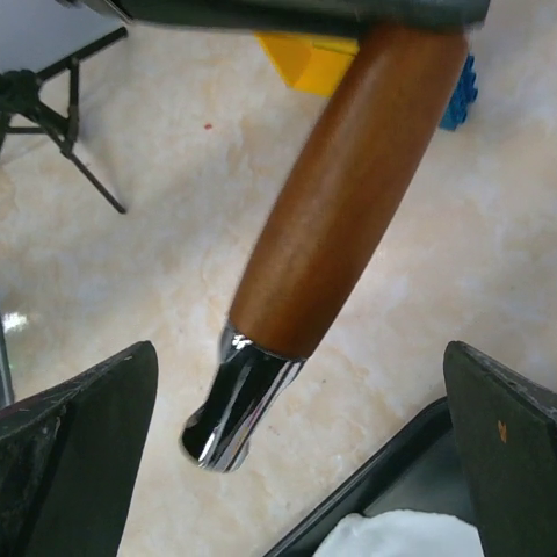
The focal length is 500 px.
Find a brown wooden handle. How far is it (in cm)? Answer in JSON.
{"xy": [356, 163], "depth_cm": 10.1}
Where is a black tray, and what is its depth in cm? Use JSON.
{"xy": [411, 478], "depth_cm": 28.0}
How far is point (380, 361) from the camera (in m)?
0.30
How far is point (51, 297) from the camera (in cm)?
41.5
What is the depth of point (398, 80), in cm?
9.9
